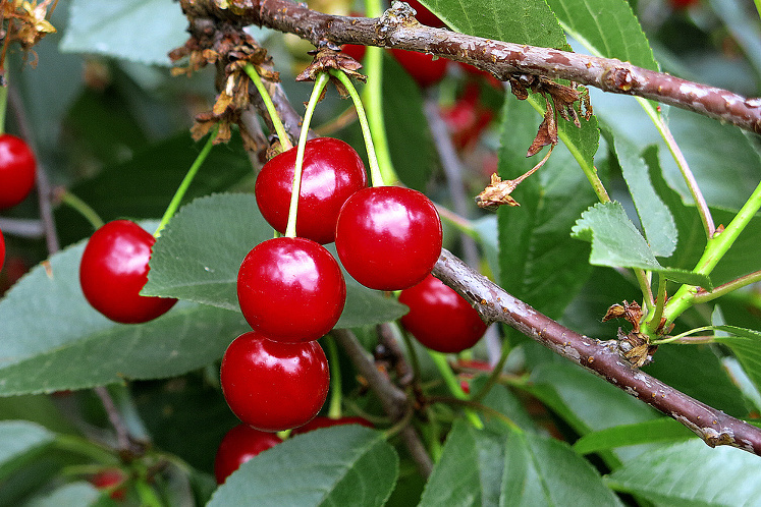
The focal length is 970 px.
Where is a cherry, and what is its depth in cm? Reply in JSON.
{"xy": [315, 186], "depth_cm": 16.5}
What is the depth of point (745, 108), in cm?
13.2
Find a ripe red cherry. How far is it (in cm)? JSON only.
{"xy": [274, 381], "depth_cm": 17.3}
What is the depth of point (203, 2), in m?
0.200
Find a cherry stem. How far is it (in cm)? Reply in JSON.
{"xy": [301, 152], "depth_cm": 15.8}
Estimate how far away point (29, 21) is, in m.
0.206
